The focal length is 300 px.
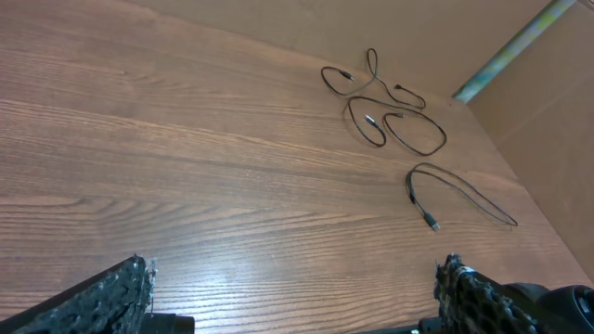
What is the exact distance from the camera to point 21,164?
401mm

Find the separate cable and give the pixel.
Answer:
(408, 186)

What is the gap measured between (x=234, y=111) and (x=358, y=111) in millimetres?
357

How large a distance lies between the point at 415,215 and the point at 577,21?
0.823 m

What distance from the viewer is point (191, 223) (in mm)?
450

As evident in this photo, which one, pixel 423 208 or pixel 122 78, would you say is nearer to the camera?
pixel 122 78

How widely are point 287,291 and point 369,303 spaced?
145mm

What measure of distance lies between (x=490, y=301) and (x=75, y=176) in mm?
501

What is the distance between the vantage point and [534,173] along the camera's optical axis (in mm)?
942

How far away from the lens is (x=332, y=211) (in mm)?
573

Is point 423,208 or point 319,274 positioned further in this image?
point 423,208

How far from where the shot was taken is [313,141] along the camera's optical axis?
0.673m

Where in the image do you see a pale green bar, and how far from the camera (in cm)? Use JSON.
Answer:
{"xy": [506, 56], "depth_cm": 104.3}

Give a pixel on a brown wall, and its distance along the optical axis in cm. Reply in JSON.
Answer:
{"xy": [548, 131], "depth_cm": 92.5}

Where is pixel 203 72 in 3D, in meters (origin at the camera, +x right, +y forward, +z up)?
(-0.207, 0.662, 0.208)

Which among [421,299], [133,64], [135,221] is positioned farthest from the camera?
[133,64]

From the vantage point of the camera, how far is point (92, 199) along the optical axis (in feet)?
1.350

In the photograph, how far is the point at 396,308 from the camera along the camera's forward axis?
0.505 m

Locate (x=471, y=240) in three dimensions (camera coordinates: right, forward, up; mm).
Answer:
(401, 690, -169)

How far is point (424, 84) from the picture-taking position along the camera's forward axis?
3.516ft
